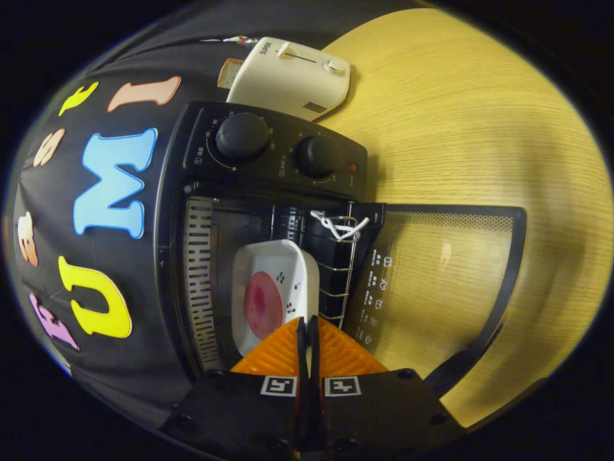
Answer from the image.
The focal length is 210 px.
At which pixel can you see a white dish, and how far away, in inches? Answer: (281, 268), 7 inches
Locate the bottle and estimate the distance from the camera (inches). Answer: Not in this picture
